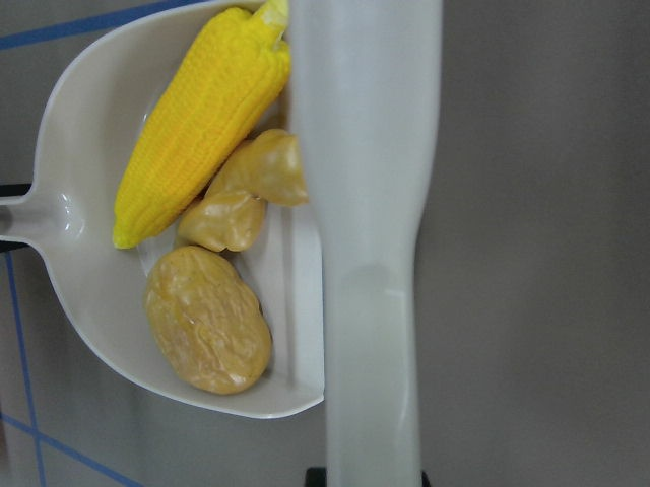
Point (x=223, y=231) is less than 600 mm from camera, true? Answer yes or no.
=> Yes.
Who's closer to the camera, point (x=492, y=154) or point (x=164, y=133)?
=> Point (x=492, y=154).
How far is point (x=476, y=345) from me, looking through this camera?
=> 246 mm.
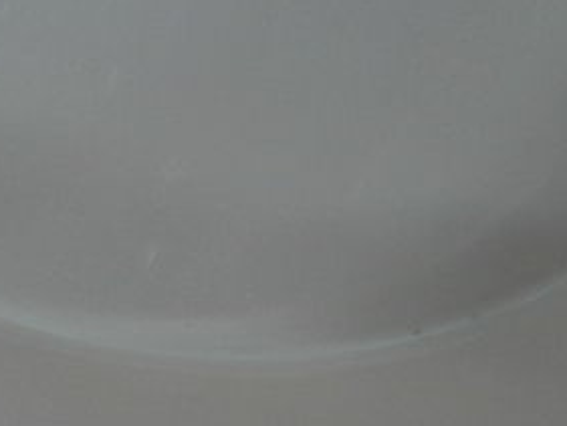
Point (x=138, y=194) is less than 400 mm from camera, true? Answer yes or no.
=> Yes.
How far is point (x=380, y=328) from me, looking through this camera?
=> 184 mm.
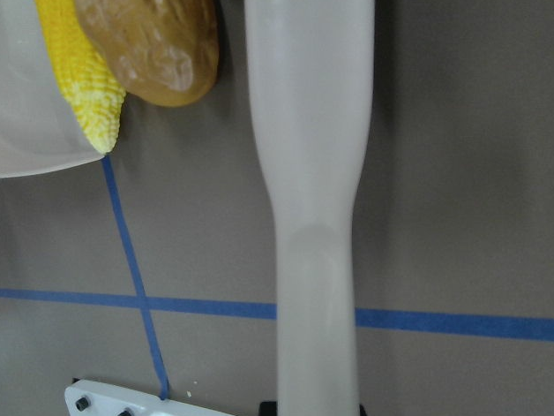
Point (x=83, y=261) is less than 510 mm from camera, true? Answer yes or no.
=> Yes.
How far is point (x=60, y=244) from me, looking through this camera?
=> 346 mm.
